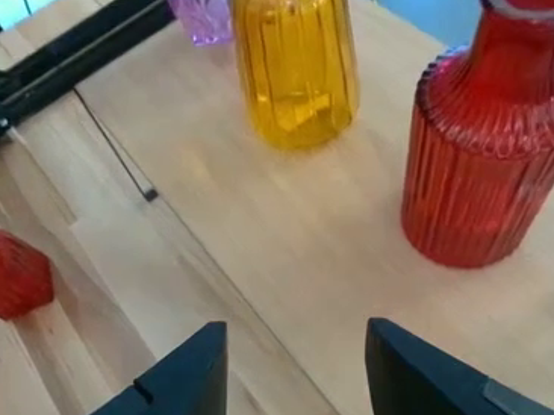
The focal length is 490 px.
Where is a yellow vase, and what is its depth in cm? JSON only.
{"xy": [291, 15], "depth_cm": 22.3}
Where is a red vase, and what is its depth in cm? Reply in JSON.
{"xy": [506, 91], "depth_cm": 15.8}
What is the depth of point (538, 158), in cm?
16.7
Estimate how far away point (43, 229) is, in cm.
49.1
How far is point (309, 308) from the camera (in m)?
0.243
